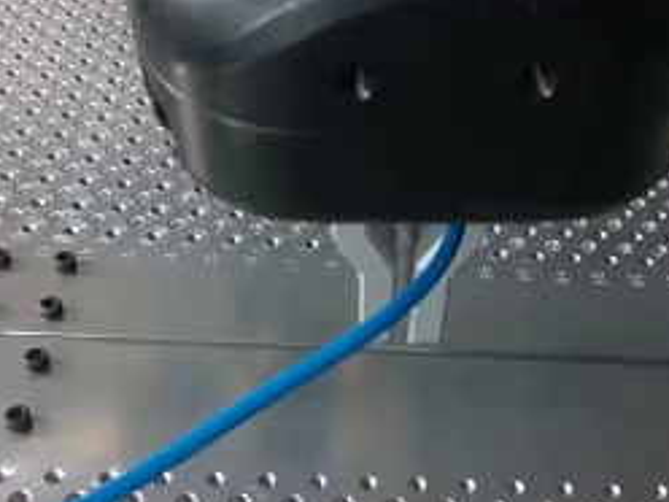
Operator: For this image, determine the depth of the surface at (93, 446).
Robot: 32.0 centimeters.
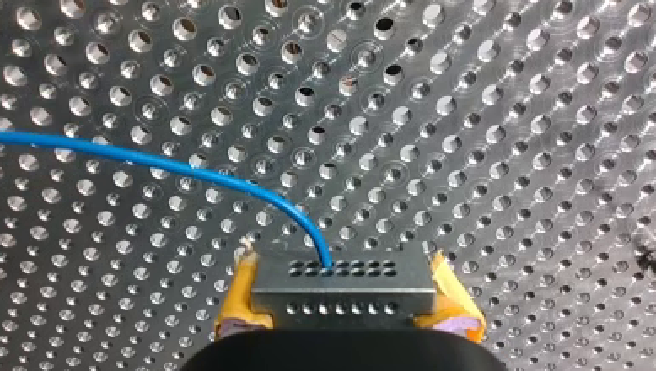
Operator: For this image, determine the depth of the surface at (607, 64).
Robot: 21.8 centimeters.
